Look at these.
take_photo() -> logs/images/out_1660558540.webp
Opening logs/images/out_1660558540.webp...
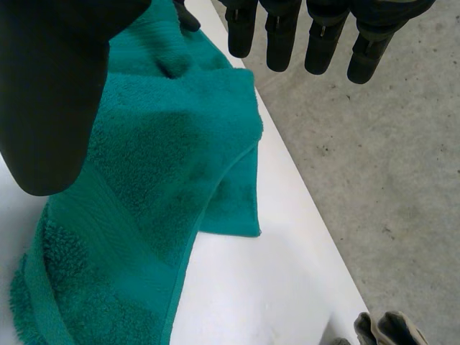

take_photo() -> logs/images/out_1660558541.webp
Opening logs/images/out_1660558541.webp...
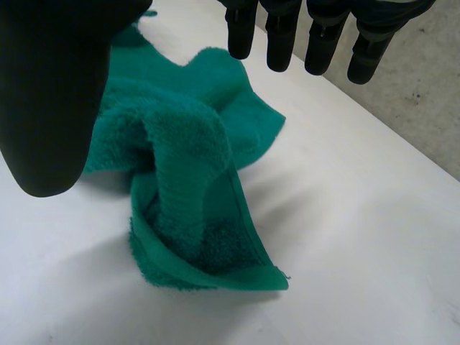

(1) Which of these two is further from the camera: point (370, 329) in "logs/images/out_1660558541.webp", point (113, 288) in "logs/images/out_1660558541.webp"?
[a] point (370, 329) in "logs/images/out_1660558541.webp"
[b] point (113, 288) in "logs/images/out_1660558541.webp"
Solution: a
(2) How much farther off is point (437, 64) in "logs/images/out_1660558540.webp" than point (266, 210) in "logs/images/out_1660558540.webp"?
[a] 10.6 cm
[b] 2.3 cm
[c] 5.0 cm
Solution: a
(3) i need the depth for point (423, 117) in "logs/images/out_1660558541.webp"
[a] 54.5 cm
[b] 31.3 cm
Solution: a
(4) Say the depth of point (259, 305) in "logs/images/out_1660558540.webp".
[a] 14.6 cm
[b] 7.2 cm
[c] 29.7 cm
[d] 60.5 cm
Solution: c
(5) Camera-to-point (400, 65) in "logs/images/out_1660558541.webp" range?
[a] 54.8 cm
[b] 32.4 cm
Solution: a
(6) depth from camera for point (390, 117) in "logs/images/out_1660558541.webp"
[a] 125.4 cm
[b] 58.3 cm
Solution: b
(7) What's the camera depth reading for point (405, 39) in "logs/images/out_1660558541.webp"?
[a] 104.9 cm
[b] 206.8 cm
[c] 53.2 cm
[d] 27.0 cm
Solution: c
